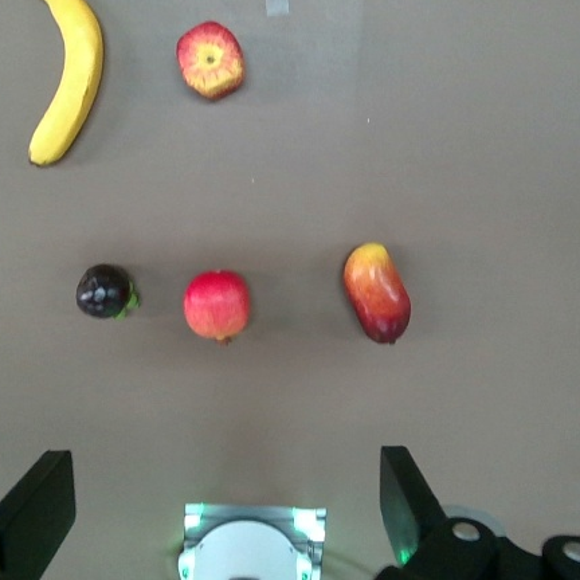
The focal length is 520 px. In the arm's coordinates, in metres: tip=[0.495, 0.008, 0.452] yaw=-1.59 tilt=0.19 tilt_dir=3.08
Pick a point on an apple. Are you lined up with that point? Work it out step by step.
Apple: pixel (211, 59)
Where the gripper would land: (257, 208)
Error right in the picture ≈ -0.041 m
Error up in the picture ≈ 0.159 m
Picture right, in the arm's axes = (cos(yaw), sin(yaw)) = (cos(-1.59), sin(-1.59)) = (-0.019, -1.000)
Picture up, in the arm's axes = (-sin(yaw), cos(yaw)) = (1.000, -0.019)
Move = error right · picture right + error up · picture up = -0.041 · (-0.019, -1.000) + 0.159 · (1.000, -0.019) = (0.160, 0.038) m
New position = tip + move = (0.495, 0.008) + (0.160, 0.038) = (0.655, 0.046) m
Distance to move = √(0.160² + 0.038²) = 0.164 m
Lined up (within 0.02 m)? 0.164 ≥ 0.02, so no
